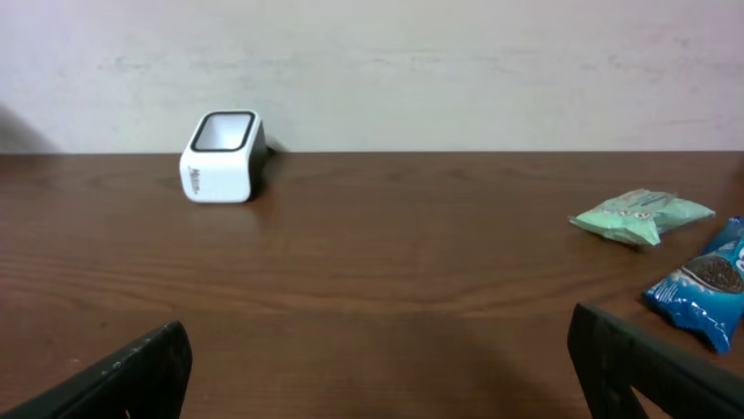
How far to the side of the end effector does the blue packet @ column 695, row 296 lie?
A: left by 252 mm
B: right by 252 mm
Answer:
B
After a 100 mm push forward along its pointing axis, is the end effector still shy of the green packet @ column 644, row 213?
A: No
B: Yes
Answer:
B
Is the green packet @ column 644, row 213 to the gripper's left or to its right?
A: right
B: left
Answer:
A
What side-to-side motion aligns the claw with the white barcode scanner @ column 226, row 153?
A: left by 173 mm
B: right by 173 mm
Answer:
A
How far is the blue packet @ column 695, row 296 in front of your fingers, counting only the direction they point?
A: 165 mm
B: 549 mm
C: 367 mm
D: 246 mm
Answer:
A
Does the TCP fall short of the white barcode scanner @ column 226, row 153 after 160 mm along its heading?
A: Yes
B: No
Answer:
A
